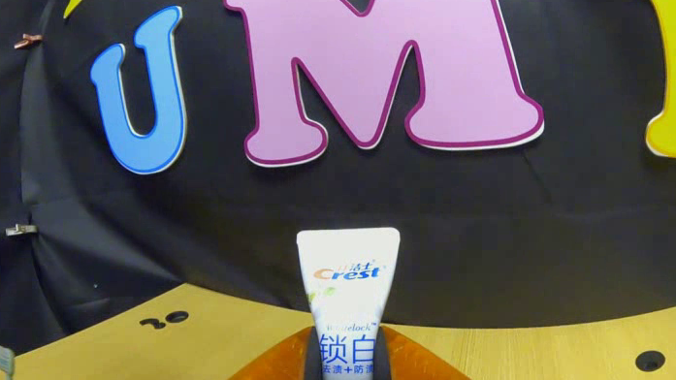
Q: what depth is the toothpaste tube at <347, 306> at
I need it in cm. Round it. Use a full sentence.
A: Seen from the camera, the toothpaste tube at <347, 306> lies at a depth of 13 centimeters.
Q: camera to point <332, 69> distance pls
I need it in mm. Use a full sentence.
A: The estimated depth of point <332, 69> from the camera is 332 millimeters.
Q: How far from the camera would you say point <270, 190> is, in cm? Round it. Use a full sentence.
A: From the viewpoint of this photo, point <270, 190> is 43 centimeters away.
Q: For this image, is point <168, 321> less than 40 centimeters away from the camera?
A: no
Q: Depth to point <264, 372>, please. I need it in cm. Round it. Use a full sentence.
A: The estimated depth of point <264, 372> from the camera is 9 centimeters.
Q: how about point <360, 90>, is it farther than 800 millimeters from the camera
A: no
